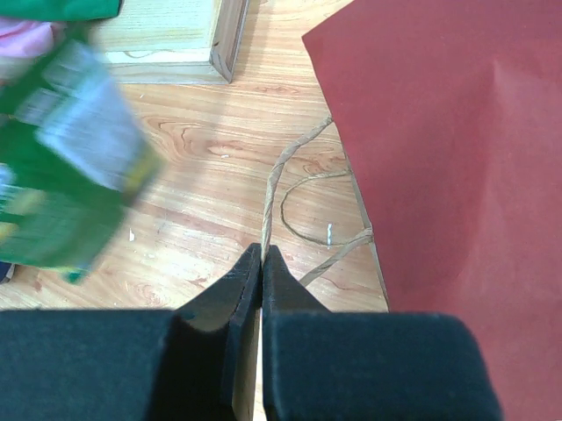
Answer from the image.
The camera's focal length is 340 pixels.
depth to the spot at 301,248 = 0.357 meters
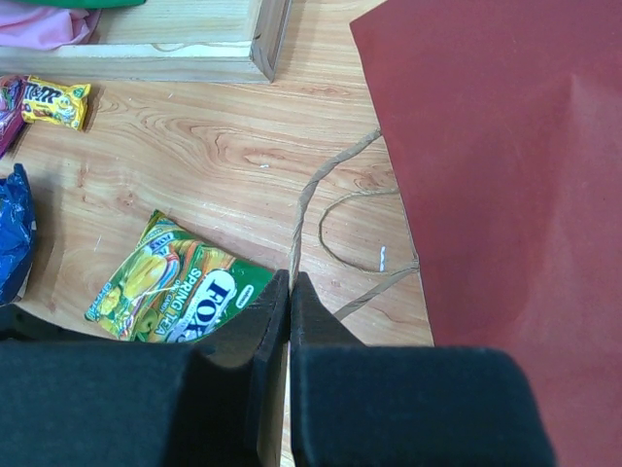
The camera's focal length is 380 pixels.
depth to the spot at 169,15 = 0.469 meters
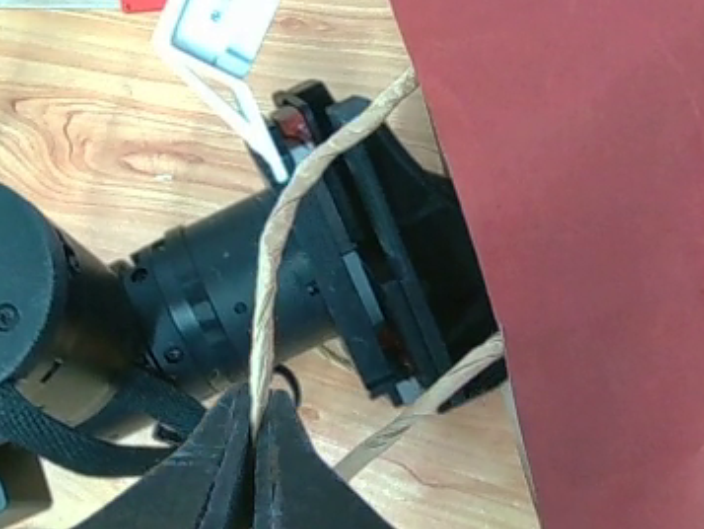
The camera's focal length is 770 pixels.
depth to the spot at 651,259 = 0.175 meters
